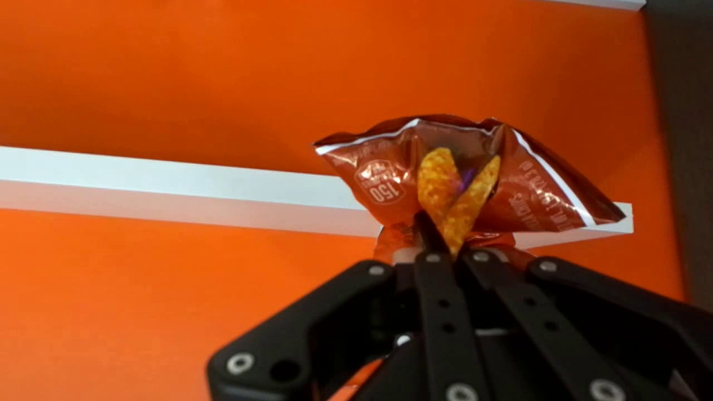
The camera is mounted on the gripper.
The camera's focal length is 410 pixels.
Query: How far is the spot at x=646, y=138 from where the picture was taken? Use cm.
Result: 60.6 centimeters.
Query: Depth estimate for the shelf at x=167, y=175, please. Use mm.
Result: It's 315 millimeters away.
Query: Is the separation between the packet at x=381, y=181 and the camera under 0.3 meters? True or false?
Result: True.
